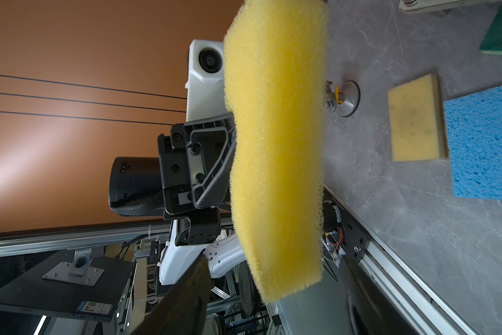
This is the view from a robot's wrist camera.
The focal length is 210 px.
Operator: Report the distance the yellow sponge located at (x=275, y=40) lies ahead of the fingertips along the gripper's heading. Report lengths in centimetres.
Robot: approximately 1.8 cm
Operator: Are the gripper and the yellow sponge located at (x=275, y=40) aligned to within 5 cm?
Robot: no
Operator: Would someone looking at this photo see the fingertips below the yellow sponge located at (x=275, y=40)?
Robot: yes
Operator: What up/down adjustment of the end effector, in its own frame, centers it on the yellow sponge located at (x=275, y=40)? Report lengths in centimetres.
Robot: up 8.4 cm
